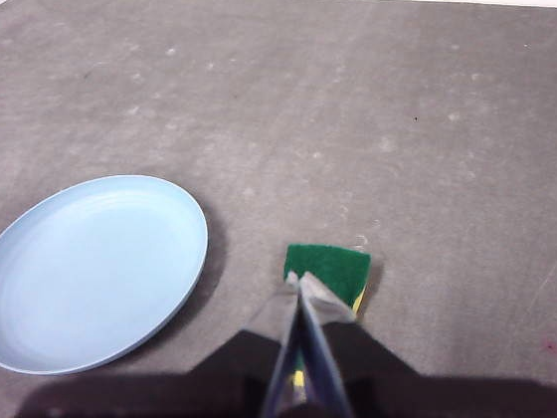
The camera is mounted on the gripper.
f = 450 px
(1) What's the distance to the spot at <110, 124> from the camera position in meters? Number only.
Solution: 0.574
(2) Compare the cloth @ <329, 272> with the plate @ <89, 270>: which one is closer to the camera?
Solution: cloth
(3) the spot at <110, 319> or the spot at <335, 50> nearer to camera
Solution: spot at <110, 319>
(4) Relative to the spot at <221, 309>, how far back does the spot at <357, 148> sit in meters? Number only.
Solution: 0.106
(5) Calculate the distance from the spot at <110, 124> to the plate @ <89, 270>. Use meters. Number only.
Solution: 0.231
